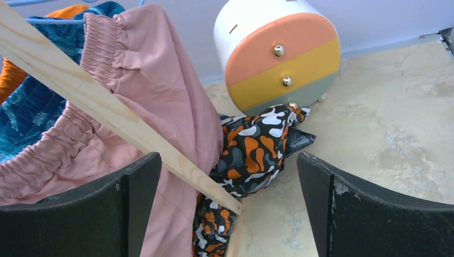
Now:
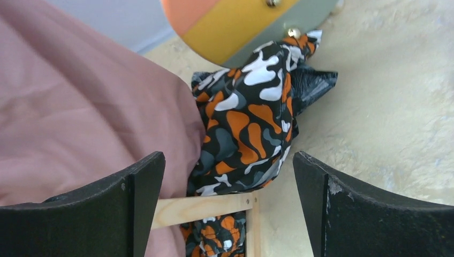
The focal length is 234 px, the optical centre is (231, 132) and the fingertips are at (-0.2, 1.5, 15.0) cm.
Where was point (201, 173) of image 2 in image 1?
[215, 175]
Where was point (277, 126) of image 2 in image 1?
[274, 153]
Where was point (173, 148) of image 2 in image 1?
[211, 147]
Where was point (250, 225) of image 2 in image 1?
[235, 228]
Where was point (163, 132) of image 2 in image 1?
[209, 135]
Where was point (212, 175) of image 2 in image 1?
[223, 177]
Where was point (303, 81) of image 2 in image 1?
[294, 135]
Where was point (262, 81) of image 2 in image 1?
[272, 123]
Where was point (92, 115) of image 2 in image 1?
[190, 109]
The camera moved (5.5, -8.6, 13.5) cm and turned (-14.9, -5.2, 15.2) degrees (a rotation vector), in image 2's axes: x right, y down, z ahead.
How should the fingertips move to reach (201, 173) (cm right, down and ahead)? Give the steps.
Match in image 1: (215, 175)
Lens distortion: small
Corrected for the turn = (215, 175) rotated by (14.9, 5.2, -15.2) degrees = (240, 114)
Shift in y = 114 − 173 = -59 px
Pixels from centre = 114 − 132 = -18 px
Depth = (focal length × move down − pixels from centre × move ahead) ÷ shift = (234 × (-8.6) − (-18) × 13.5) ÷ (-59) = (-2012.4 − (-243)) ÷ (-59) = -1769.4 ÷ (-59) = 30.0 cm
Right of the camera = (x − centre x) × depth ÷ focal length = (201 − 231) × 30.0 ÷ 234 = -3.8 cm
Down from the camera = (y − centre y) × depth ÷ focal length = (173 − 132) × 30.0 ÷ 234 = 5.3 cm
From the fingertips = (right, down, depth) − fingertips = (-3.8, 5.3, 30.0) − (-0.2, 1.5, 15.0) = (-3.6, 3.8, 15.0) cm
Between the fingers? no
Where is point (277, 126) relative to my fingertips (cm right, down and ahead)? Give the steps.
Match in image 1: (274, 153)
Lens distortion: small
Corrected for the turn = (274, 153) rotated by (14.9, 5.2, -15.2) degrees = (293, 77)
Shift in y = 77 − 126 = -49 px
Pixels from centre = 77 − 132 = -55 px
Depth = (focal length × move down − pixels from centre × move ahead) ÷ shift = (234 × (-8.6) − (-55) × 13.5) ÷ (-49) = (-2012.4 − (-742.5)) ÷ (-49) = -1269.9 ÷ (-49) = 25.9 cm
Right of the camera = (x − centre x) × depth ÷ focal length = (277 − 231) × 25.9 ÷ 234 = 5.1 cm
Down from the camera = (y − centre y) × depth ÷ focal length = (126 − 132) × 25.9 ÷ 234 = -0.7 cm
From the fingertips = (right, down, depth) − fingertips = (5.1, -0.7, 25.9) − (-0.2, 1.5, 15.0) = (5.3, -2.2, 10.9) cm
Between the fingers? no
